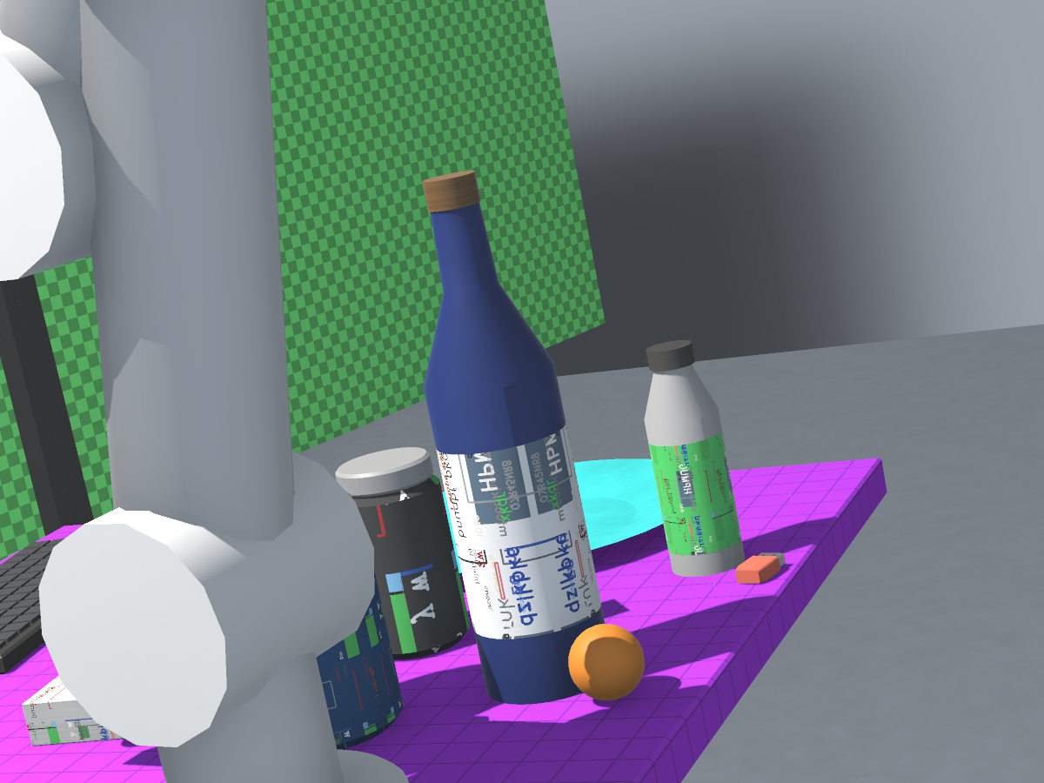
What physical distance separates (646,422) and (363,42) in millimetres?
5060

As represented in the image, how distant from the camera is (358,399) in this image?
619.3 centimetres

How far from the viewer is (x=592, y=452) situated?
208.72 inches

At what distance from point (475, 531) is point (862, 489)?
42.6 cm

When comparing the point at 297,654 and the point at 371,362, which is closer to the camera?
the point at 297,654

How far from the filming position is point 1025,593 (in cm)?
364.1

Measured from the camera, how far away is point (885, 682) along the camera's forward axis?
335.9 cm

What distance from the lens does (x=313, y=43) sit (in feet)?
19.93

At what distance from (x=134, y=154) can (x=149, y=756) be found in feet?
1.51

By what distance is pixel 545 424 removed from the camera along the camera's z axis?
1139 millimetres

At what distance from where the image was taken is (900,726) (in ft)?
10.39

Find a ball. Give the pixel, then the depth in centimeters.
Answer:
[606,662], 112.1 centimeters

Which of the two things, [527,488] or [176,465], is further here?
[527,488]

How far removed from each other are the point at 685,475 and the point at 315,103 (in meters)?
4.90

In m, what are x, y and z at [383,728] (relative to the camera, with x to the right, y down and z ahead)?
(-0.079, 0.192, 1.159)

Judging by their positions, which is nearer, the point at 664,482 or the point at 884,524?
the point at 664,482

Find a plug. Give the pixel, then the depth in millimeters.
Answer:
(759, 568), 1291 millimeters

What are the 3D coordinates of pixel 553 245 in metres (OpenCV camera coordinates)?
(0.108, -0.495, 6.916)

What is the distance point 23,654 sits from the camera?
144.7 cm
